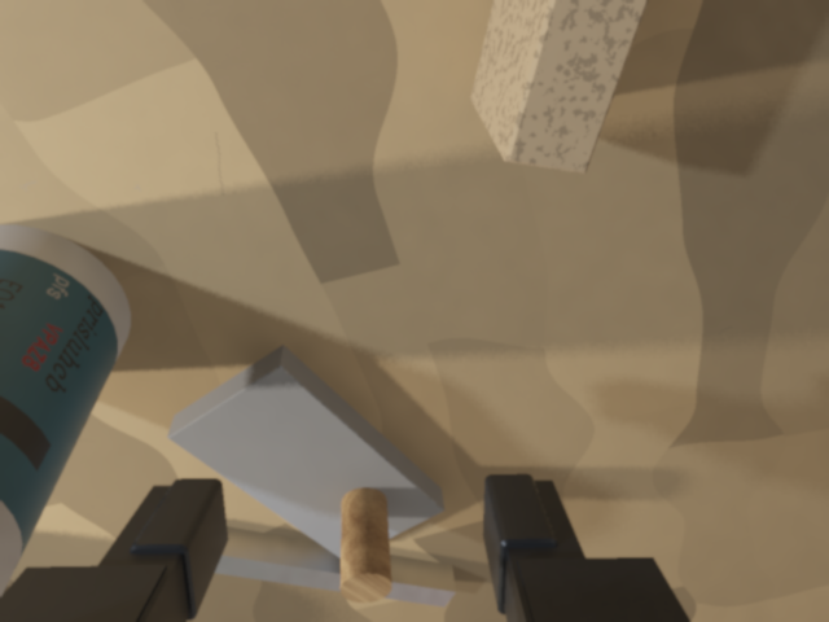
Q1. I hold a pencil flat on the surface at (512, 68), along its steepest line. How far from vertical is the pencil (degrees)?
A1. 0

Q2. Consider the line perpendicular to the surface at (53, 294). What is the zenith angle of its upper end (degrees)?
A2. 90

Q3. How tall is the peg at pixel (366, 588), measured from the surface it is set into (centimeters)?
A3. 3.9

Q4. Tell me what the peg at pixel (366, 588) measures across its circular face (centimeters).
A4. 2.0

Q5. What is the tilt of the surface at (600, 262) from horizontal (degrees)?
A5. 0

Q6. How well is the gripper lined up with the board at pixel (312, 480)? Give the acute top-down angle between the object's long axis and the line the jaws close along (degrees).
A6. 55

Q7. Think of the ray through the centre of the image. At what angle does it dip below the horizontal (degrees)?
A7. 55

